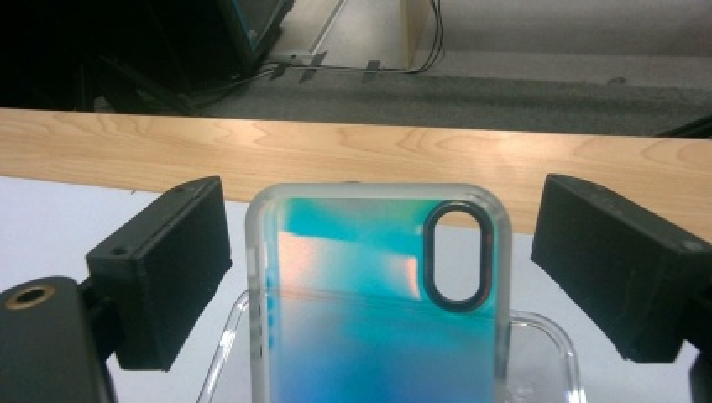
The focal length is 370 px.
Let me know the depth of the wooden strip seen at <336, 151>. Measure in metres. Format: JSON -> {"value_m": 0.29}
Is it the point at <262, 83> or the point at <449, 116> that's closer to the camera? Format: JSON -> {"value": "point at <449, 116>"}
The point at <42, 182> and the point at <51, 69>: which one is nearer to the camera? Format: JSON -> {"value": "point at <42, 182>"}
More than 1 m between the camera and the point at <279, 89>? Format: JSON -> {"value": true}
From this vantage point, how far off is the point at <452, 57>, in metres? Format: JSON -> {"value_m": 1.49}
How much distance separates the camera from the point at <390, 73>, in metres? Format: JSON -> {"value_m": 1.49}
